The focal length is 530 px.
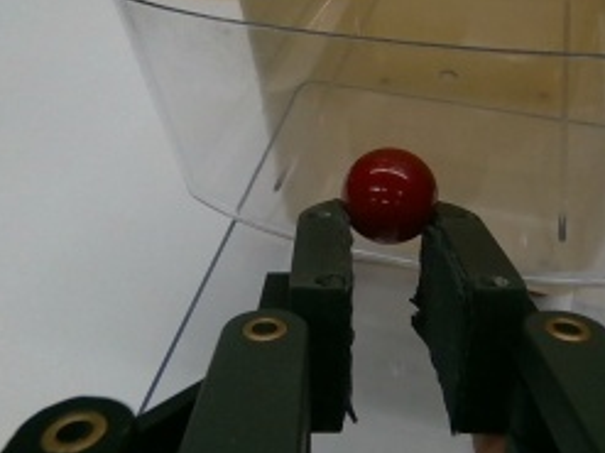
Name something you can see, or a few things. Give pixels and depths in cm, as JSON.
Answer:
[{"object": "red ball", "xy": [388, 194], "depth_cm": 10.1}]

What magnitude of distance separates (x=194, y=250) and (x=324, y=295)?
211 millimetres

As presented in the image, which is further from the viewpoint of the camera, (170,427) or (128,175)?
(128,175)

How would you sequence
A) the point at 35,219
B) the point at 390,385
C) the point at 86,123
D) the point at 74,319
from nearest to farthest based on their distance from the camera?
the point at 390,385, the point at 74,319, the point at 35,219, the point at 86,123

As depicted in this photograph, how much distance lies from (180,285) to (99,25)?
29.5 centimetres

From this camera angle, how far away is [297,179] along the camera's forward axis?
15.4 cm

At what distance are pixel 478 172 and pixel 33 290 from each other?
0.771ft

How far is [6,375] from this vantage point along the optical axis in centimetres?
24.7

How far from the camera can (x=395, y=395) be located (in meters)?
0.215

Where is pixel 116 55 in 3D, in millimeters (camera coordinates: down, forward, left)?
(-133, 419, 143)

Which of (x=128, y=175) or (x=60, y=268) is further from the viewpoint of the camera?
(x=128, y=175)

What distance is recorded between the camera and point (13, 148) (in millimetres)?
357

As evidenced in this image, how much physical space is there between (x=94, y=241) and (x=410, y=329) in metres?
0.173

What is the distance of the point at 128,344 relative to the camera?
249 mm

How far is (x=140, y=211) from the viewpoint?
0.303 meters

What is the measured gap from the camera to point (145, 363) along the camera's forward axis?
240 mm

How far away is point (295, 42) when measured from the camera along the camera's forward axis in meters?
0.122

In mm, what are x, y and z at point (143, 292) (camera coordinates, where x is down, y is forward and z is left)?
(32, 266, 77)
